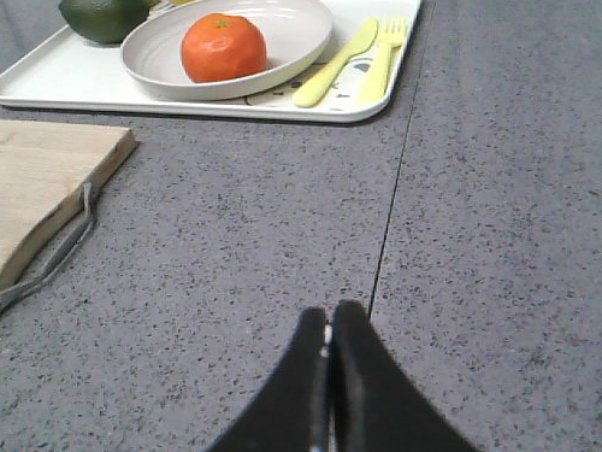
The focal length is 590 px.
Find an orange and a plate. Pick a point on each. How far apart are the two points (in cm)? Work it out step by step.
Orange: pixel (224, 45), depth ≈ 48.1 cm
Plate: pixel (293, 21), depth ≈ 61.9 cm
Gap in the image plane ≈ 7.5 cm
Depth gap = 61.9 - 48.1 = 13.8 cm
Total distance = sqrt(gap in the image plane^2 + depth gap^2) = sqrt(7.5^2 + 13.8^2) = 15.7 cm
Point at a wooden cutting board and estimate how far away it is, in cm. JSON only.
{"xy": [17, 174], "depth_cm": 43.3}
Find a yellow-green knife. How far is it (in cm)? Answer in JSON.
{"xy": [314, 87], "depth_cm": 50.1}
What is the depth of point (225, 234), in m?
0.382
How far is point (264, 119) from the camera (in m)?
0.489
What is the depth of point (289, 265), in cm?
35.4
